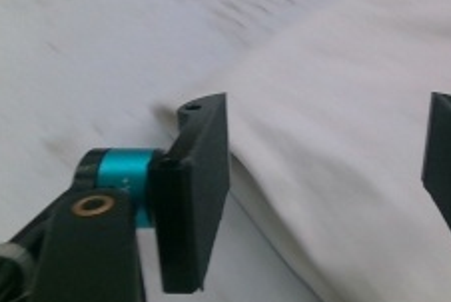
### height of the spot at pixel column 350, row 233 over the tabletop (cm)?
0.0 cm

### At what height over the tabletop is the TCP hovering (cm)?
6.0 cm

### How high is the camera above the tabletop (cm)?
14.6 cm

